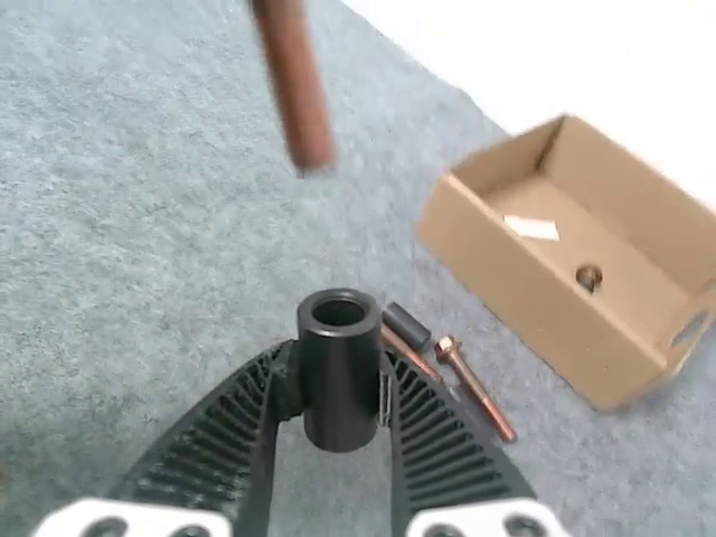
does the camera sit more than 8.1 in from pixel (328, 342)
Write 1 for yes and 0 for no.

0

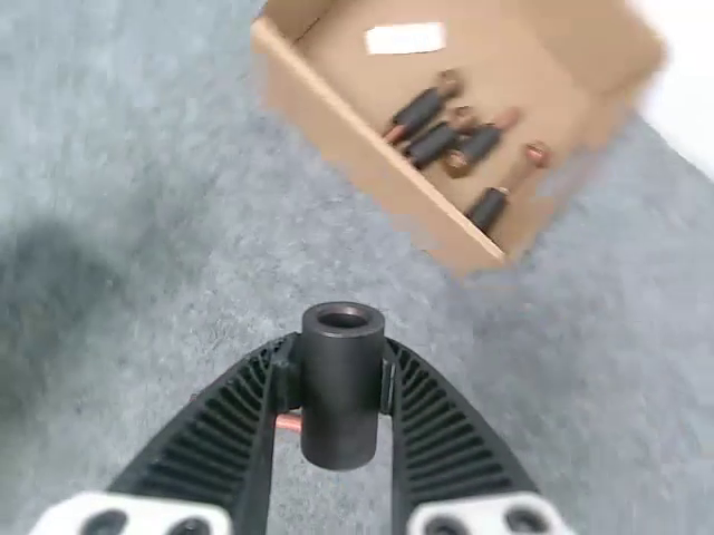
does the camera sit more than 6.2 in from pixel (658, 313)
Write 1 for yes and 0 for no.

1

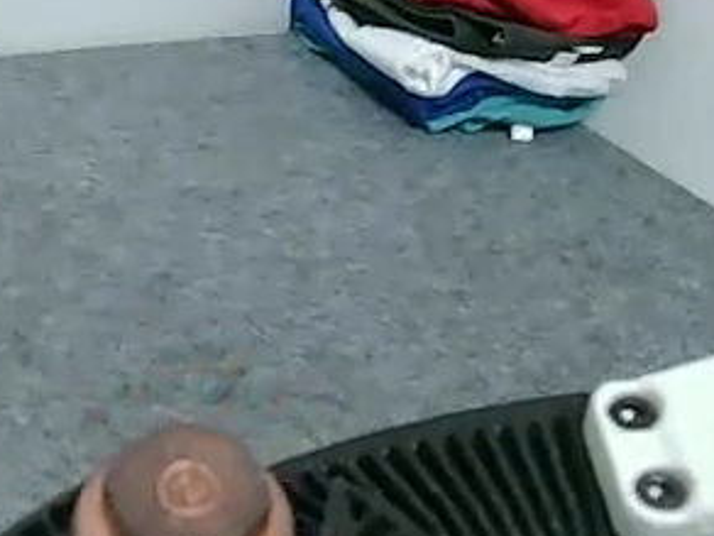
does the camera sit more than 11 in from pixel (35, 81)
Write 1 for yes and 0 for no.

1

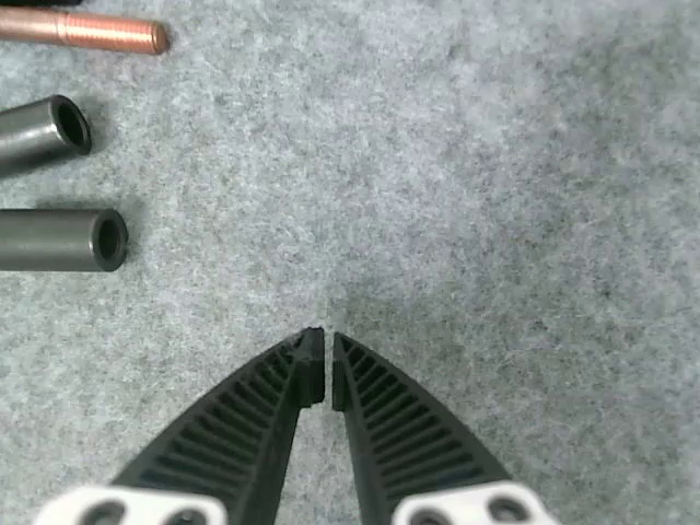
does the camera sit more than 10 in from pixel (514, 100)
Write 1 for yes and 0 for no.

0

